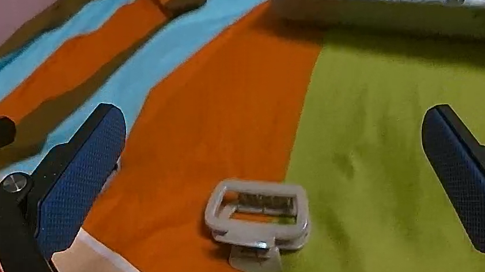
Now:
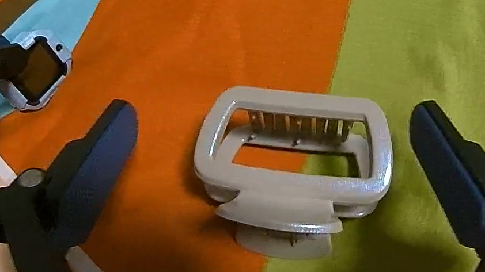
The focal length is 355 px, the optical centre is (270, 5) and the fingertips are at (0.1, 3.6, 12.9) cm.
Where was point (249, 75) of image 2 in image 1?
[236, 172]
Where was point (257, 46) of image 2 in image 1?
[241, 154]
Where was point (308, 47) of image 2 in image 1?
[271, 155]
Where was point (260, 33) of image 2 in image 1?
[241, 147]
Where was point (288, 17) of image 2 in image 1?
[258, 138]
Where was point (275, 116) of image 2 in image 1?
[250, 195]
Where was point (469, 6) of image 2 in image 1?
[371, 124]
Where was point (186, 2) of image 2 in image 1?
[195, 127]
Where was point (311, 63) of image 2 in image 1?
[272, 164]
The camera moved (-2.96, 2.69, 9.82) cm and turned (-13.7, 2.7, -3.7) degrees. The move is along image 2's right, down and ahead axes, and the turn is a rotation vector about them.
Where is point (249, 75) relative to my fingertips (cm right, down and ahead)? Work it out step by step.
Same point in image 1: (236, 172)
Lens distortion: too large to triangulate
Depth by eye ≈ 13.7 cm
Right of the camera = (x − centre x) × depth / focal length = (249 − 270) × 13.7 / 355 = -0.8 cm
Down from the camera = (y − centre y) × depth / focal length = (75 − 5) × 13.7 / 355 = 2.7 cm
Offset = (right, down, depth) − fingertips = (-0.8, 2.7, 13.7) − (0.1, 3.6, 12.9) = (-0.9, -0.9, 0.8) cm
If I closed now, would that point be between the fingertips? maybe
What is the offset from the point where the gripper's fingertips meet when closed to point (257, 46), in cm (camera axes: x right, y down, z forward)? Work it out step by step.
Same point in image 1: (241, 154)
Lens distortion: large, but it mostly cancels out here
Without the rotation = (241, 154) rotated by (13.7, -2.7, 3.7) degrees = (220, 60)
Disparity in x = 220 − 257 = -37 px
Pixels from centre = 220 − 270 = -50 px
Depth = (focal length × move right − pixels from centre × move ahead) / disparity = (355 × (-2.96) − (-50) × 9.82) / (-37) = (-1050.8 − (-491)) / (-37) = -559.8 / (-37) = 15.1 cm
Right of the camera = (x − centre x) × depth / focal length = (257 − 270) × 15.1 / 355 = -0.6 cm
Down from the camera = (y − centre y) × depth / focal length = (46 − 5) × 15.1 / 355 = 1.7 cm
Offset = (right, down, depth) − fingertips = (-0.6, 1.7, 15.1) − (0.1, 3.6, 12.9) = (-0.7, -1.9, 2.2) cm
If I closed now, would that point be between the fingertips? no
